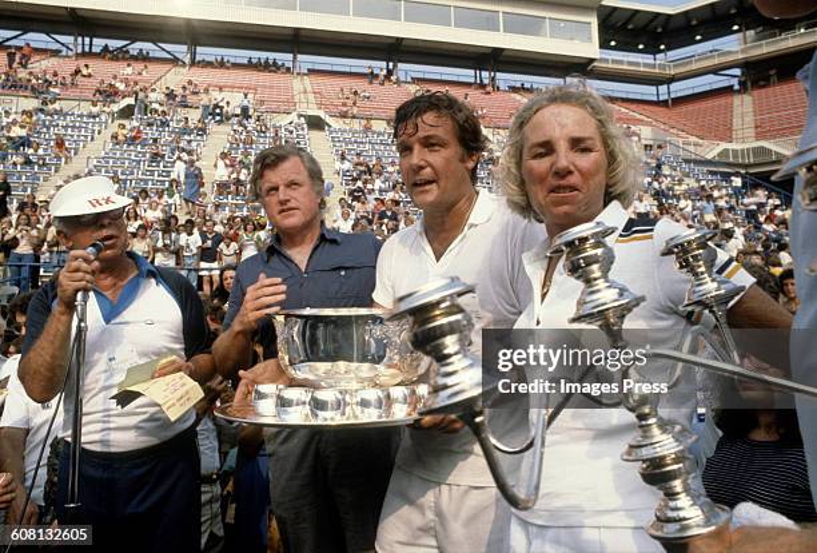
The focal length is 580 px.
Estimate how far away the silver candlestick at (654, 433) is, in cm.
66.5
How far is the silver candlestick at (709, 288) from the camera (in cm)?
84.4
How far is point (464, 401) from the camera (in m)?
0.622
